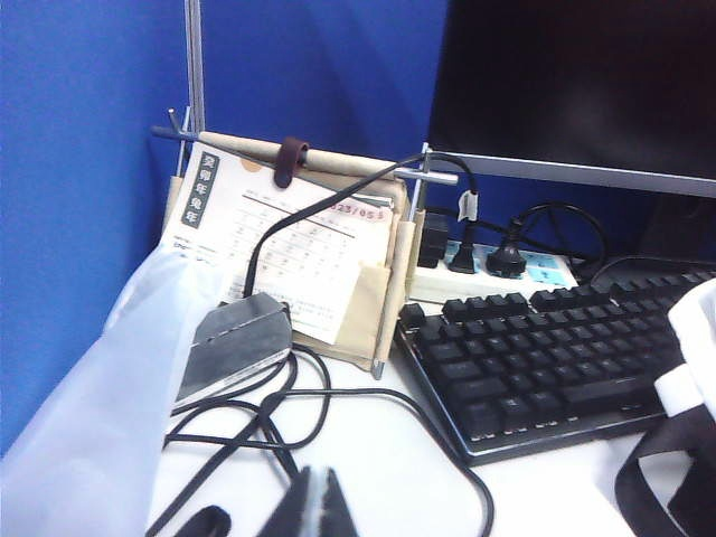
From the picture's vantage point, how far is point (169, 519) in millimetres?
271

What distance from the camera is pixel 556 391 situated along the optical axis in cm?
34.6

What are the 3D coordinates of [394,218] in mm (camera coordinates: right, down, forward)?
(21, -39, 388)

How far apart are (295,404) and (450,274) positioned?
21.0 cm

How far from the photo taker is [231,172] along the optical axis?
0.40 meters

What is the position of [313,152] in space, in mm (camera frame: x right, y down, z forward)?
(-42, -91, 392)

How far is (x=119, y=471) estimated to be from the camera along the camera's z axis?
0.815 ft

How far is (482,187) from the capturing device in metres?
0.56

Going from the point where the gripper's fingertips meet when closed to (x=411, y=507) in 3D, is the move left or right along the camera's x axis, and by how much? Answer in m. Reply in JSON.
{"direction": "right", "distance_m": 0.034}

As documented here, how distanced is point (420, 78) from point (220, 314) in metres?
0.33

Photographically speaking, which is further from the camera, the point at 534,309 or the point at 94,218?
the point at 534,309

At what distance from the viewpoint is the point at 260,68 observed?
0.53 m

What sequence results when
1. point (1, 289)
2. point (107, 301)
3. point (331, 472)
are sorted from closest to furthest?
point (1, 289)
point (331, 472)
point (107, 301)

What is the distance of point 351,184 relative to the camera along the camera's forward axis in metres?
0.39

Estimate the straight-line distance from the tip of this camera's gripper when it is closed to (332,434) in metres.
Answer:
0.25

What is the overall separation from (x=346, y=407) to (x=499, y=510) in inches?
4.70

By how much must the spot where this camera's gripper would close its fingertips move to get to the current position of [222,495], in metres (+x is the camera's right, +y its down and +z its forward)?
(-0.073, 0.089, 0.193)

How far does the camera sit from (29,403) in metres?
0.28

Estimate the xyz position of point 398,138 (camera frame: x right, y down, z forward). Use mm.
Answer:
(34, -145, 558)

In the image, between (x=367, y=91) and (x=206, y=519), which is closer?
(x=206, y=519)

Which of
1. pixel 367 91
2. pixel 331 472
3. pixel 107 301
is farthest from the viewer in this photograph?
pixel 367 91

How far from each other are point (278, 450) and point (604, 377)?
0.23 m

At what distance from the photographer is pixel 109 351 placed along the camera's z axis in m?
0.31

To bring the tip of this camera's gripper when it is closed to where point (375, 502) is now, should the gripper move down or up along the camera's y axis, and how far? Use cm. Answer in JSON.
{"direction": "down", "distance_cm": 9.6}

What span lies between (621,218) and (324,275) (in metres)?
0.37

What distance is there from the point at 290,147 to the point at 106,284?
0.17 m
